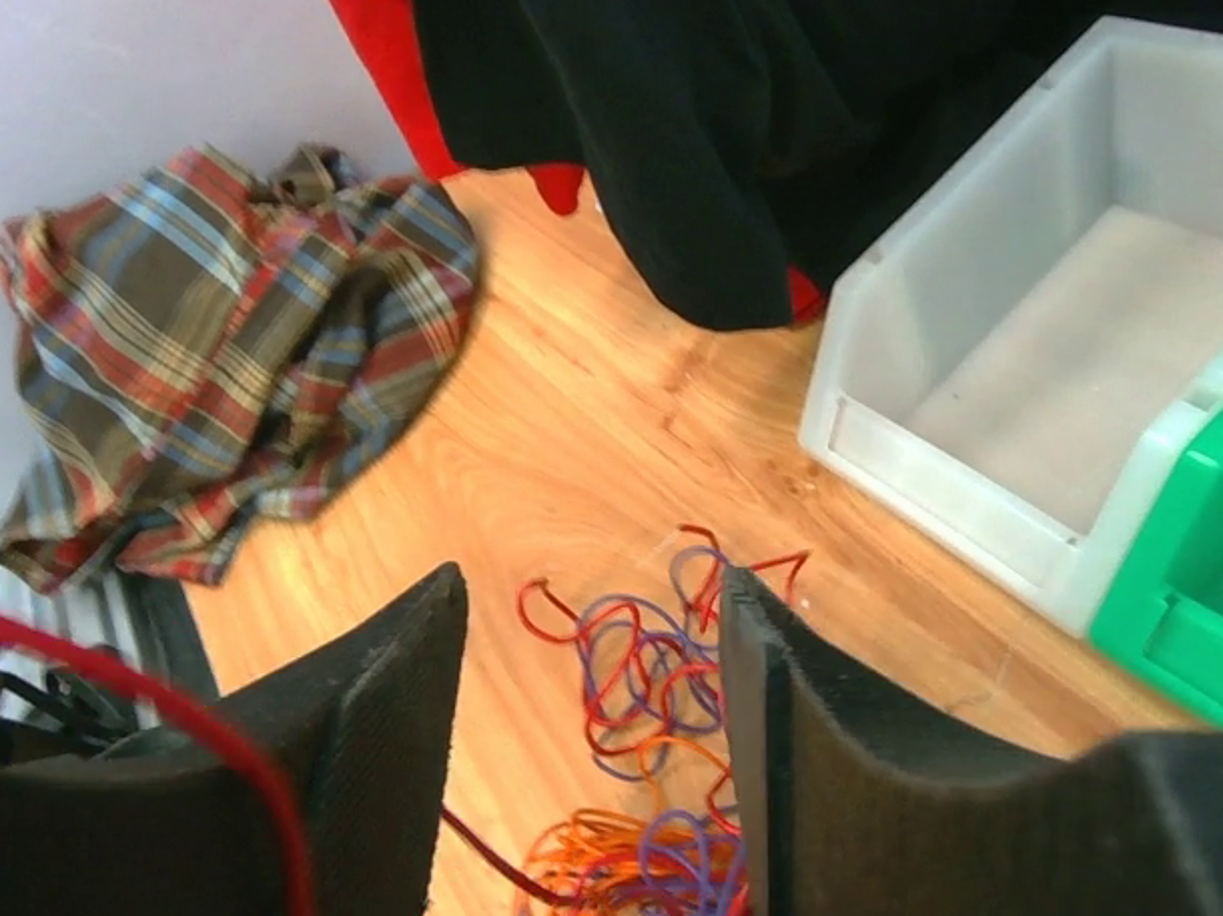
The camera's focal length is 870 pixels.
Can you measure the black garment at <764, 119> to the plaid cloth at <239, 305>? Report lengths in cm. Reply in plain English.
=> It comes to 31.8 centimeters.
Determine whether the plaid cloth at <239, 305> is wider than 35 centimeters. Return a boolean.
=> False
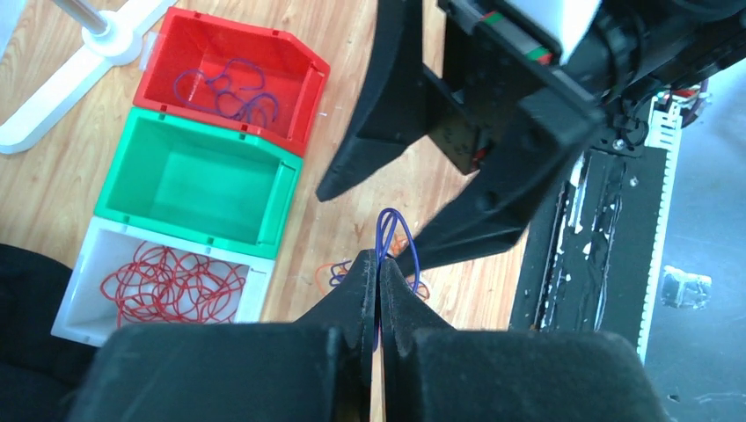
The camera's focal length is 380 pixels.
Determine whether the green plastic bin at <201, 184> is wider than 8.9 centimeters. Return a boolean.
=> True
